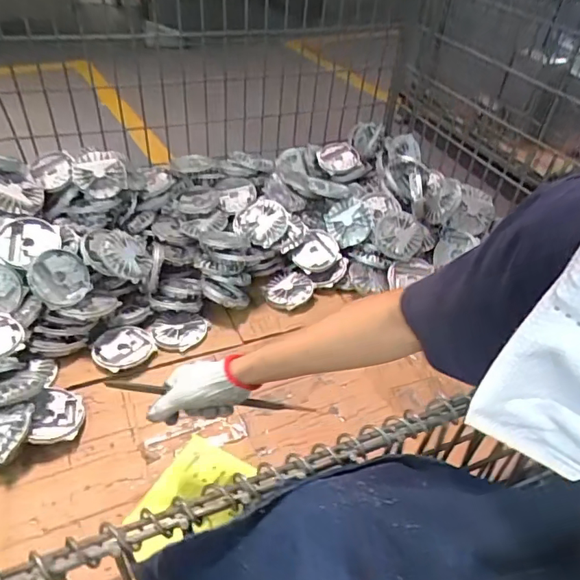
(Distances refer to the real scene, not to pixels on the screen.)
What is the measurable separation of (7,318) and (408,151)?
0.969 m

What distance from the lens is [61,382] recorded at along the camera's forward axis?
2.793 ft

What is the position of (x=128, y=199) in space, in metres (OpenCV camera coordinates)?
(-0.377, -0.212, 1.110)

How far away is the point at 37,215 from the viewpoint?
39.72 inches

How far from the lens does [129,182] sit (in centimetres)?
111.5

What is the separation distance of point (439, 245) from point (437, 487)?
2.419 ft

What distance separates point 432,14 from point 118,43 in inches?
32.71

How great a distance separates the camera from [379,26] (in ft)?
3.859

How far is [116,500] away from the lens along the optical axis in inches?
28.16

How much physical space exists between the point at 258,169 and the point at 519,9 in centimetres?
91.4

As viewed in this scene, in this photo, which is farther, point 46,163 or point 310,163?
point 310,163

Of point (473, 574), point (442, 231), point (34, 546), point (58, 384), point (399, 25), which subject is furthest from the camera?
point (399, 25)

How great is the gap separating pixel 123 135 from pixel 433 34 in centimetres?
89.2

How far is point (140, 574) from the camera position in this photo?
1.128 feet

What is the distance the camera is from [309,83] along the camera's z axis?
3.880ft

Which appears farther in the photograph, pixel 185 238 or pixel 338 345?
pixel 185 238

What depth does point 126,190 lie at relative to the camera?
3.626 feet

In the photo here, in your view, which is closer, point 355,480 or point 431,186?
point 355,480

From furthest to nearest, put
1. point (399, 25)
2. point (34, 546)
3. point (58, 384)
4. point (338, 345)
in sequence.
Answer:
point (399, 25), point (58, 384), point (34, 546), point (338, 345)

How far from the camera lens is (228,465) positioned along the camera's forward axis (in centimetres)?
76.1

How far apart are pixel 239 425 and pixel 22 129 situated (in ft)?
2.778

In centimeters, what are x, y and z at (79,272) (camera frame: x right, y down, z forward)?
(-40.5, -3.4, 91.3)

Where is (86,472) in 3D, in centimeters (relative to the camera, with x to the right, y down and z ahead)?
(-31.9, 28.5, 74.2)
